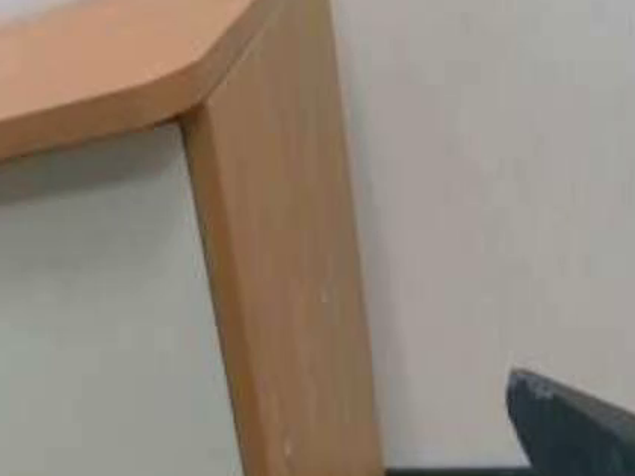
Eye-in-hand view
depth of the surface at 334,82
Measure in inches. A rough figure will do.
24 inches
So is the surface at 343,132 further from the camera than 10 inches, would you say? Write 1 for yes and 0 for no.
1
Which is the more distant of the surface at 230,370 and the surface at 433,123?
the surface at 433,123
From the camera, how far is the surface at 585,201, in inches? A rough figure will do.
28 inches
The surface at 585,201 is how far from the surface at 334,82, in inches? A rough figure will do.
10 inches
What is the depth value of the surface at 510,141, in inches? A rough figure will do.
27 inches
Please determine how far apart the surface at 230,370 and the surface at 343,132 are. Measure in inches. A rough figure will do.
13 inches
